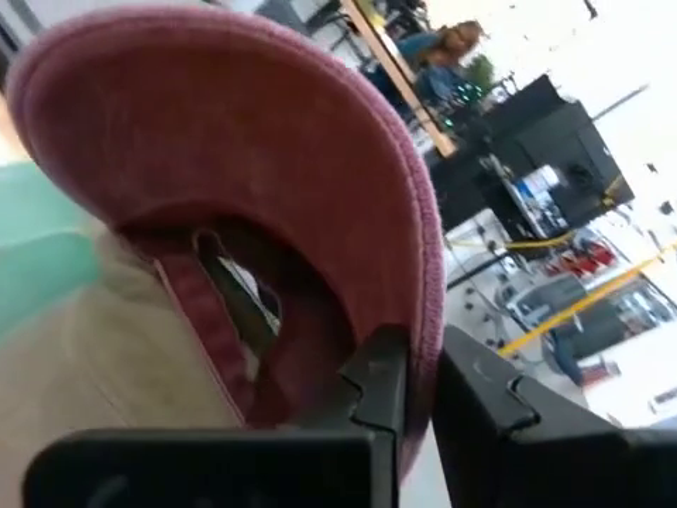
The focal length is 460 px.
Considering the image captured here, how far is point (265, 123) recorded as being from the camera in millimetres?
116

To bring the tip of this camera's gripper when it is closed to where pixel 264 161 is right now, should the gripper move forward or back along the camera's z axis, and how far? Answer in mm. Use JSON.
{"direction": "forward", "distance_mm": 22}

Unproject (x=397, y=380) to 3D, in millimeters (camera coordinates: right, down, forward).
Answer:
(9, 20, 73)

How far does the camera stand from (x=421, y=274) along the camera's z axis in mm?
89

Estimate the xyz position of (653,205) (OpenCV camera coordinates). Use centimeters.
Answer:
(244.7, -37.8, 336.3)

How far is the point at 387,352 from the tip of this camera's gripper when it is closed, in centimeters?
2.5

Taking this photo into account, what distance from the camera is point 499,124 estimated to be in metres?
2.514

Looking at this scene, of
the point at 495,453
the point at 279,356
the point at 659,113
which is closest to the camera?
the point at 495,453

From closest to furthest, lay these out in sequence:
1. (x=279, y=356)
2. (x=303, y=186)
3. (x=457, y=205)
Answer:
(x=303, y=186) → (x=279, y=356) → (x=457, y=205)

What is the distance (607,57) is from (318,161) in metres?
3.591

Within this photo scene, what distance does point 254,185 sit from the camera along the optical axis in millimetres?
141

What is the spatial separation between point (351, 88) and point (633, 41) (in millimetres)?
3658

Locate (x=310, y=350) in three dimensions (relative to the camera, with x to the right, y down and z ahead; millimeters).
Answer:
(-9, 31, 150)

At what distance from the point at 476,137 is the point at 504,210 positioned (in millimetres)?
454

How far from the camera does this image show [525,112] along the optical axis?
2434 millimetres

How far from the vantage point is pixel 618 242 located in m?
3.727

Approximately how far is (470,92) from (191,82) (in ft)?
8.929

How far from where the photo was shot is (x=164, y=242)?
0.173 m

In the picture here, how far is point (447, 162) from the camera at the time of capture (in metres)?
2.650

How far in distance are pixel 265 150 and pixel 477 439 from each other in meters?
0.090

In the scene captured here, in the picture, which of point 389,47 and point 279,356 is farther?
point 389,47

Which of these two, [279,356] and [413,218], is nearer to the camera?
[413,218]

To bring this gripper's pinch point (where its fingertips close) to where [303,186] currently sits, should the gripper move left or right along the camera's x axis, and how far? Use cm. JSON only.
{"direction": "left", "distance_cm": 2.8}

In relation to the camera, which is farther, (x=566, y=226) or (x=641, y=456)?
(x=566, y=226)

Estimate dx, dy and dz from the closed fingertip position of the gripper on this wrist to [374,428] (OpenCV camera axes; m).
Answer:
(-0.014, 0.003, -0.050)

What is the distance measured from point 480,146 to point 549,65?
3.118 feet

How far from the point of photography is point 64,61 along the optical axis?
0.106 meters
